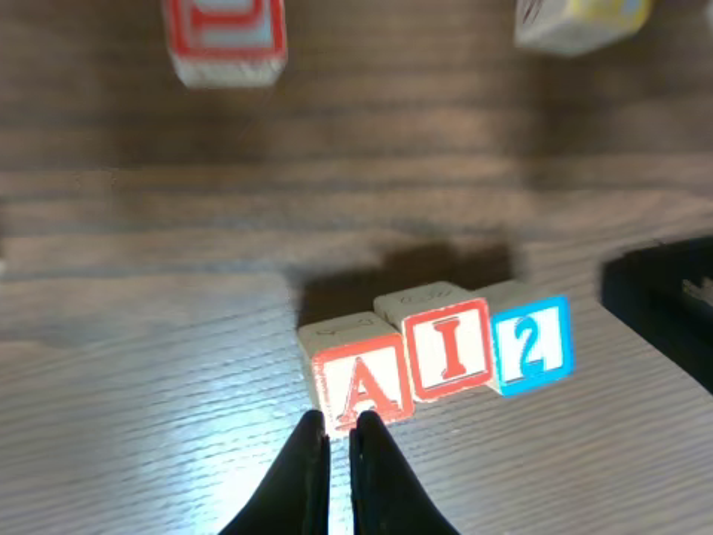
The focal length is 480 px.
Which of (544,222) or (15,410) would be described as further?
(544,222)

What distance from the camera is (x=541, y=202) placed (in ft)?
0.641

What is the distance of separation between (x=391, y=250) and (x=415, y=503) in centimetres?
12.2

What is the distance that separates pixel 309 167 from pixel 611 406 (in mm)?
172

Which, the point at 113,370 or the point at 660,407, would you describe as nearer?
the point at 113,370

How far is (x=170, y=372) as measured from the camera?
0.163 m

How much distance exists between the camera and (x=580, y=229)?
0.203 metres

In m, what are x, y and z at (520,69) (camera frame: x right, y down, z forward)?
(0.062, -0.075, 0.185)

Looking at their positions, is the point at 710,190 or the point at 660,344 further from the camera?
the point at 710,190

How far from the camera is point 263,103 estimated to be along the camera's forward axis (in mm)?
159

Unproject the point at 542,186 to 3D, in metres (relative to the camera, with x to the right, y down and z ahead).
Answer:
(0.074, -0.032, 0.195)

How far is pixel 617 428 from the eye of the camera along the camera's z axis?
22.4 cm

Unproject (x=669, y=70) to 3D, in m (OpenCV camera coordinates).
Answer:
(0.130, -0.082, 0.205)

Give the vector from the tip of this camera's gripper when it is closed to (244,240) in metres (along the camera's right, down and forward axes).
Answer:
(-0.033, -0.043, 0.069)

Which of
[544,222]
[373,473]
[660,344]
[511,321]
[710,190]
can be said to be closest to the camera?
[373,473]

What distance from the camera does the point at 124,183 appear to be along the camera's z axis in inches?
5.92

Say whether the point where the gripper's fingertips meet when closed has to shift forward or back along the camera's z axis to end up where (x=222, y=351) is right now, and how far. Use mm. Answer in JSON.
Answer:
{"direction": "forward", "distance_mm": 72}

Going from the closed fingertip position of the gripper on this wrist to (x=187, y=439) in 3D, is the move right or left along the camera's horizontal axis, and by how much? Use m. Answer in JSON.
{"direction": "left", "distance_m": 0.055}

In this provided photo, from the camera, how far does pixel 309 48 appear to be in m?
0.161

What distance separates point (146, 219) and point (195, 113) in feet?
0.124

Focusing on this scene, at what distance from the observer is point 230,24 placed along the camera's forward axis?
12.6cm

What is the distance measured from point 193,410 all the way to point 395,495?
0.398ft

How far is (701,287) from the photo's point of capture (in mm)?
127

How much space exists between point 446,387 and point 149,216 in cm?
11.2

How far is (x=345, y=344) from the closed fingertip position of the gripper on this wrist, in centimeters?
5.6

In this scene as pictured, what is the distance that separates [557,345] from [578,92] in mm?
101

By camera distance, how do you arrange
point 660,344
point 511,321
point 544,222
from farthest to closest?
point 544,222 > point 511,321 > point 660,344
